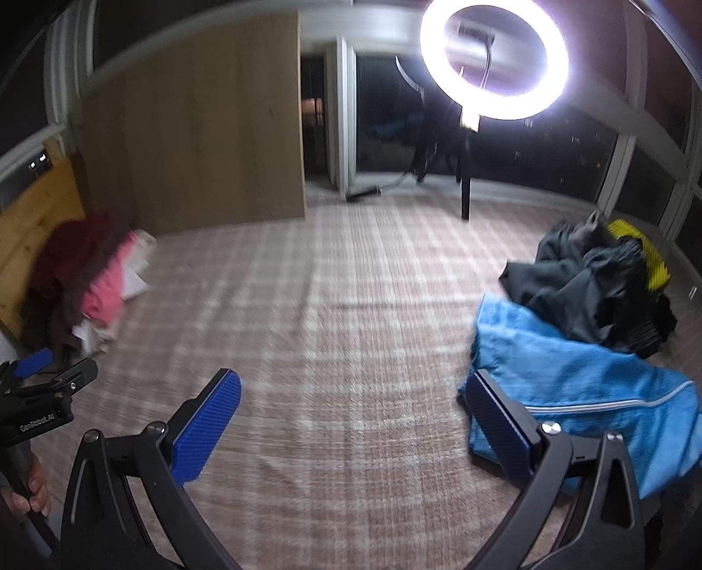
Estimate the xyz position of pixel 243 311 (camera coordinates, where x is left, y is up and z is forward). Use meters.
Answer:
(0.140, -0.020, 0.335)

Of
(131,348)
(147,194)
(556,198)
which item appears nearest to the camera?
(131,348)

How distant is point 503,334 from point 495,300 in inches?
2.78

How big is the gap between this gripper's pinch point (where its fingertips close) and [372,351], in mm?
166

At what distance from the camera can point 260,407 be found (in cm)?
24.4

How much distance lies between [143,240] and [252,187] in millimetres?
249

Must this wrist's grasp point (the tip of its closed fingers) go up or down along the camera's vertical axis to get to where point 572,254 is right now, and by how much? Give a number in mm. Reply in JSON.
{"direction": "up", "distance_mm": 100}

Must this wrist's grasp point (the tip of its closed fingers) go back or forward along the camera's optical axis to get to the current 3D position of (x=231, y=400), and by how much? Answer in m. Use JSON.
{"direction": "back", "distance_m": 0.031}

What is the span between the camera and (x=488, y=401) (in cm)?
8.6

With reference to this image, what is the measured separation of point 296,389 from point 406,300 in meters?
0.178

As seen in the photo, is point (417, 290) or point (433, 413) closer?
point (433, 413)

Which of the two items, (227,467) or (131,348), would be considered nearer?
(227,467)

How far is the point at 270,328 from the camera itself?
0.315 meters

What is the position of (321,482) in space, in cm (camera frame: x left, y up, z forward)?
(2.5, -16.2, 19.4)

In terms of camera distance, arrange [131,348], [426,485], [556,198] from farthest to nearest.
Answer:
[556,198] → [131,348] → [426,485]

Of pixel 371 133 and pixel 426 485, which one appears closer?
pixel 426 485

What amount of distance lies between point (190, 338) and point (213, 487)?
191 millimetres

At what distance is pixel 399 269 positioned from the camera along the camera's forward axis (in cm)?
38.9

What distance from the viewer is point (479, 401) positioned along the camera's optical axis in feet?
0.305

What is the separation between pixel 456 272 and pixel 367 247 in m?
0.145

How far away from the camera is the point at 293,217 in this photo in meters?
0.496

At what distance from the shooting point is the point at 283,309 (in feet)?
1.105

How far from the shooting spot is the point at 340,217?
498mm

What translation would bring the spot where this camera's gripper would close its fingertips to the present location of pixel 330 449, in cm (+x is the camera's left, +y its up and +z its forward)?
(1.9, -10.2, 8.7)

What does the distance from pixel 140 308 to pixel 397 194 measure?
562 mm

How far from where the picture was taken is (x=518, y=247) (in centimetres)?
44.0

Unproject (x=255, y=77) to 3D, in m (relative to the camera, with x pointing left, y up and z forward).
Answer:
(0.163, 0.374, 0.330)
